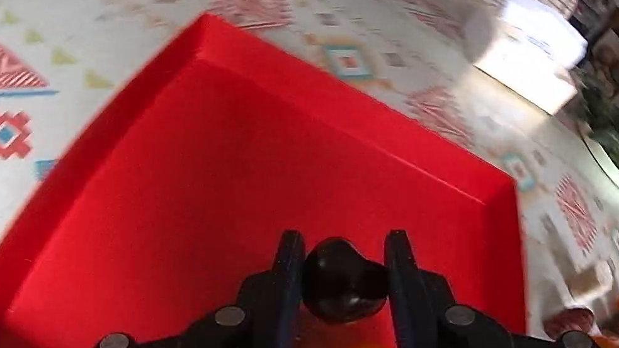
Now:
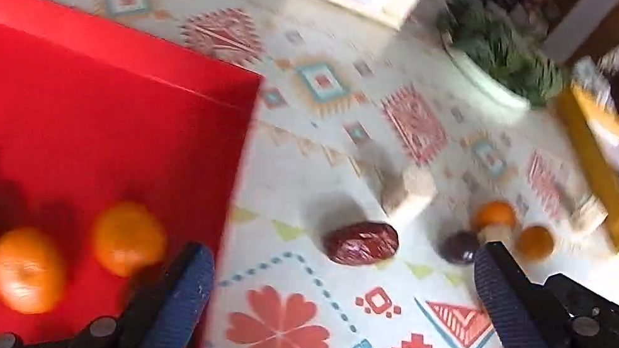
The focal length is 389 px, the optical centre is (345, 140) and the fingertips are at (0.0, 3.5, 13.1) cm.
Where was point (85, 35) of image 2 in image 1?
[344, 108]
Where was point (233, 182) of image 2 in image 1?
[523, 287]
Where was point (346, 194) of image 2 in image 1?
[550, 282]
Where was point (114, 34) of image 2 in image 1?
[382, 116]
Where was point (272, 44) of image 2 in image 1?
[478, 130]
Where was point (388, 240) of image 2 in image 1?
[591, 323]
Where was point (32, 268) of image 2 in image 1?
out of view
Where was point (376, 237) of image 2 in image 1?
[586, 322]
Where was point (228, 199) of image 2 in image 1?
[524, 302]
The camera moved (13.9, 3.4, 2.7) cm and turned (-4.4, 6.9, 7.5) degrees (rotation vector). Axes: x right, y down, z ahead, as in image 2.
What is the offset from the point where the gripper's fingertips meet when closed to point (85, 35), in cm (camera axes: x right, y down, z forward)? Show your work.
Match in image 1: (344, 108)
Lens distortion: too large to triangulate
Estimated depth: about 20.9 cm
Right of the camera: about -17.2 cm
Down from the camera: about -7.0 cm
Offset = (right, down, depth) - fingertips = (-17.2, -7.0, 20.9) - (0.0, 3.5, 13.1) = (-17.2, -10.5, 7.8) cm
Would closing now pinch that exact spot? no
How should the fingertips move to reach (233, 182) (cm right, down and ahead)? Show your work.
Match in image 1: (523, 287)
Lens distortion: too large to triangulate
Estimated depth: about 20.1 cm
Right of the camera: about -6.0 cm
Down from the camera: about 2.2 cm
Offset = (right, down, depth) - fingertips = (-6.0, 2.2, 20.1) - (0.0, 3.5, 13.1) = (-6.0, -1.3, 7.0) cm
Would closing now pinch that exact spot? no
